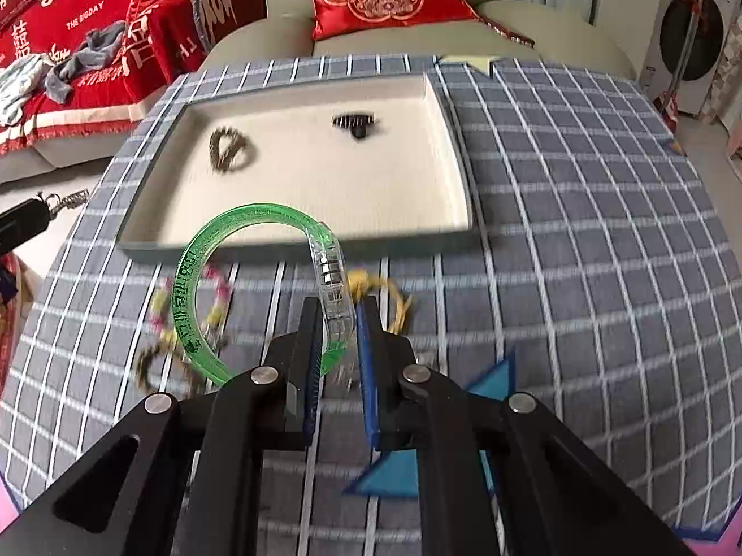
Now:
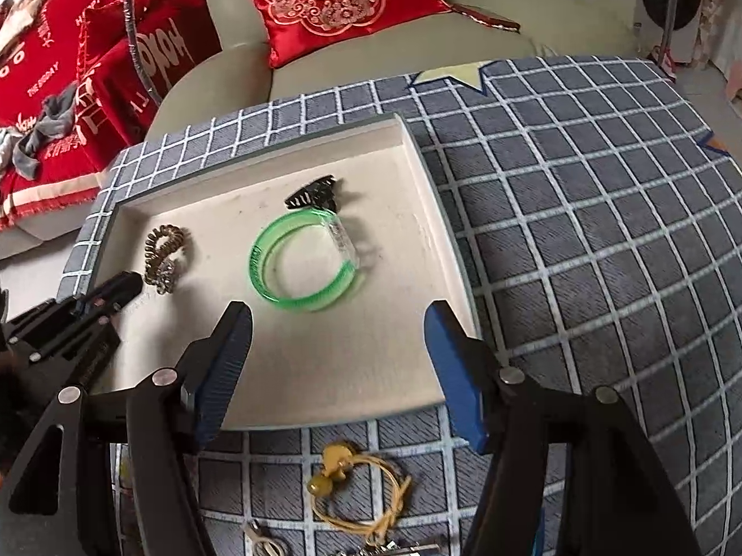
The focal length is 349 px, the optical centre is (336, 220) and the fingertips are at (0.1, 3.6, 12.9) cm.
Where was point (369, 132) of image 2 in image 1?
[401, 82]
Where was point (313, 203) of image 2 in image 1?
[351, 129]
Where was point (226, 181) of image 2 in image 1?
[284, 99]
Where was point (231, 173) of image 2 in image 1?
[290, 94]
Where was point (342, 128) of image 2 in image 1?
[381, 76]
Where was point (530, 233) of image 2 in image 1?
[510, 166]
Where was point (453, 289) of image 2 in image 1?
[452, 187]
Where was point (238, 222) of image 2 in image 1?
[290, 134]
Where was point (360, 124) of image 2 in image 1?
[395, 76]
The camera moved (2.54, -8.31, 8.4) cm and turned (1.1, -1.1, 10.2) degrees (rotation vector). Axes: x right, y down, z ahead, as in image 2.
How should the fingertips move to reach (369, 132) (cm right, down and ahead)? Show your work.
In image 1: (401, 82)
Lens distortion: too large to triangulate
Depth ≈ 27.5 cm
Right of the camera ≈ 2.7 cm
Down from the camera ≈ -7.1 cm
From the fingertips = (right, down, depth) - fingertips = (2.7, -7.1, 27.5) - (0.1, 3.6, 12.9) = (2.6, -10.7, 14.6) cm
Would the fingertips close on that exact spot? no
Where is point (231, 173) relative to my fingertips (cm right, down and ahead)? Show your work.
In image 1: (290, 94)
Lens distortion: too large to triangulate
Depth ≈ 29.6 cm
Right of the camera ≈ -9.2 cm
Down from the camera ≈ -4.2 cm
From the fingertips = (right, down, depth) - fingertips = (-9.2, -4.2, 29.6) - (0.1, 3.6, 12.9) = (-9.3, -7.8, 16.7) cm
Would the fingertips close on that exact spot? no
